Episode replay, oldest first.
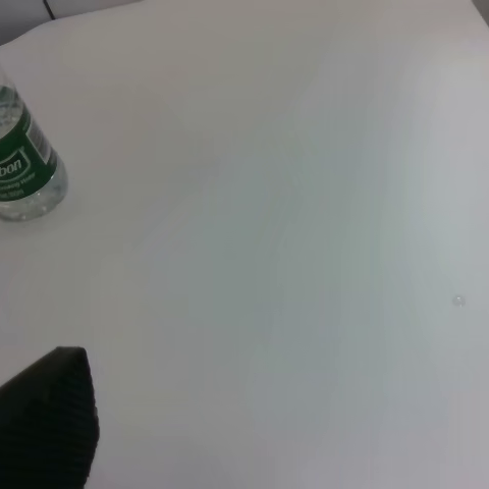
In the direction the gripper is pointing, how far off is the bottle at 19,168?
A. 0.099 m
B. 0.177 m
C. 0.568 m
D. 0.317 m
D
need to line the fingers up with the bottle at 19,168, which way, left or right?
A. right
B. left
B
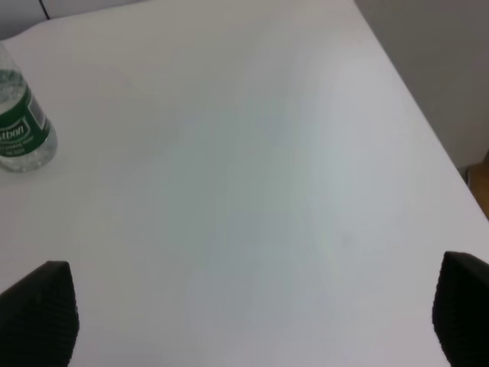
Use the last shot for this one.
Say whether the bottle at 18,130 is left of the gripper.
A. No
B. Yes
B
